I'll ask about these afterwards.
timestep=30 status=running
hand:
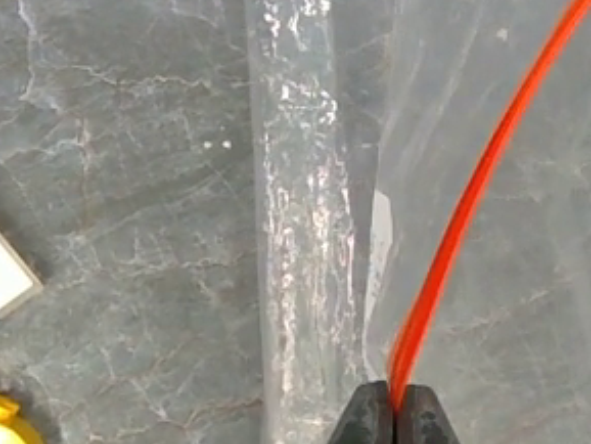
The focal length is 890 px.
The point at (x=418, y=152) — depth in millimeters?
about 368mm
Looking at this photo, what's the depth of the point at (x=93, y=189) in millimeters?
about 340mm
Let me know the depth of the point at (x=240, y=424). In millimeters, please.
about 338mm
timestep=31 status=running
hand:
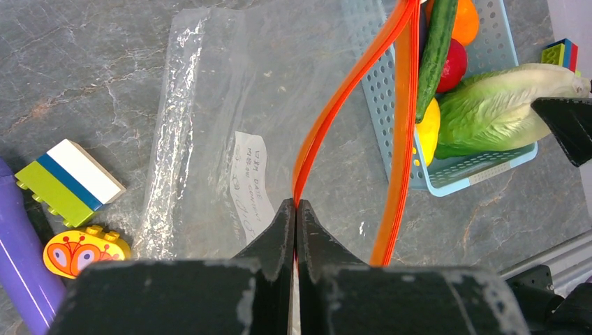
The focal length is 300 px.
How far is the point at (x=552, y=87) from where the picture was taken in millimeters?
about 314mm
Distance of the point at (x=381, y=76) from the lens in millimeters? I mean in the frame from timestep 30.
about 366mm
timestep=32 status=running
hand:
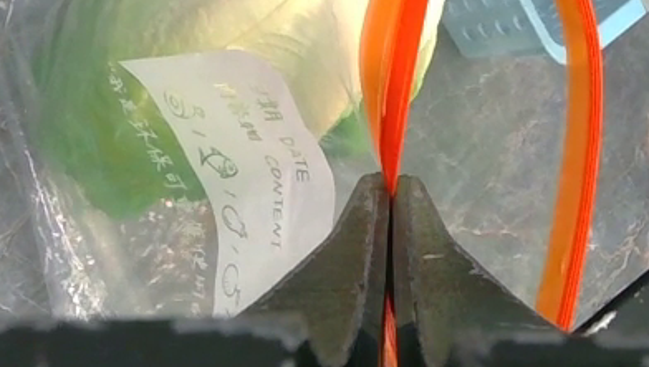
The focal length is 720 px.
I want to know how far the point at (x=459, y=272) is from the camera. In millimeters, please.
about 95mm
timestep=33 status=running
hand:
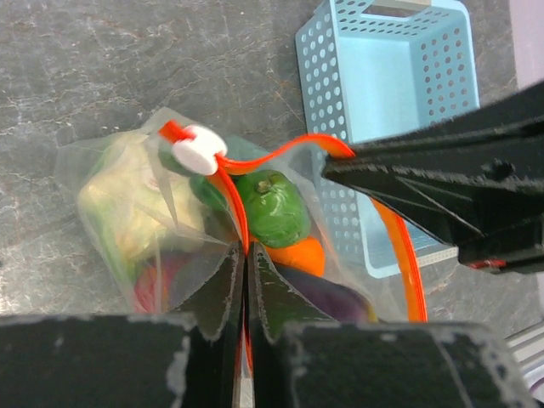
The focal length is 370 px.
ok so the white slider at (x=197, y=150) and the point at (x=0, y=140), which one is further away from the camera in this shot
the point at (x=0, y=140)
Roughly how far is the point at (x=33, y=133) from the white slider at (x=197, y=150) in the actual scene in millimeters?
about 220mm
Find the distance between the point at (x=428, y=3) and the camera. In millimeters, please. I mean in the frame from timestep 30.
about 373mm
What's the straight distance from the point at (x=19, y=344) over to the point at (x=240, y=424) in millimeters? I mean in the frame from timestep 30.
about 84mm
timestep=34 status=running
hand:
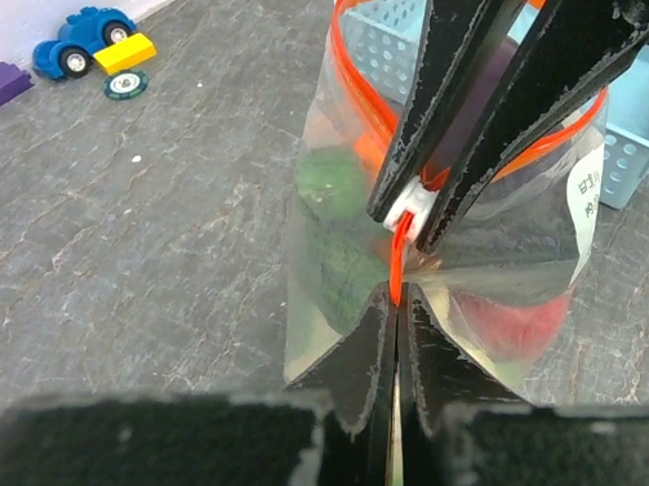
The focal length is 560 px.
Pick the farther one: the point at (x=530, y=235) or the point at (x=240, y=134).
the point at (x=240, y=134)
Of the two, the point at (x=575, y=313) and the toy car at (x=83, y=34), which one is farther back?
the toy car at (x=83, y=34)
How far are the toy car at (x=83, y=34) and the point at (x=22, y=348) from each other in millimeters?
about 308mm
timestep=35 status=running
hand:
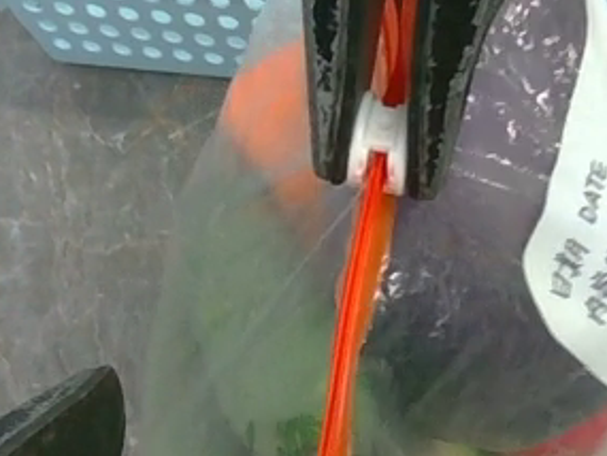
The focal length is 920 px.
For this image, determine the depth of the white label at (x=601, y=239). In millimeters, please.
about 173mm
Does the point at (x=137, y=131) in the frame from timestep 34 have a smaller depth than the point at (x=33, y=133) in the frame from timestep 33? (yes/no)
no
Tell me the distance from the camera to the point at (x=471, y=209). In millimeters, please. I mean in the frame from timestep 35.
about 163mm
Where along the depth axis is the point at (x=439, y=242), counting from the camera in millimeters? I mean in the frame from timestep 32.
about 107mm
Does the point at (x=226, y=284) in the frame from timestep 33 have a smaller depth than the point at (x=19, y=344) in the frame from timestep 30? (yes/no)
yes
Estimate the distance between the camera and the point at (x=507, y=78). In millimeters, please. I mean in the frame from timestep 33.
about 642mm
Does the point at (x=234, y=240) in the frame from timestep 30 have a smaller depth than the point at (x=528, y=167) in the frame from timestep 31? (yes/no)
yes
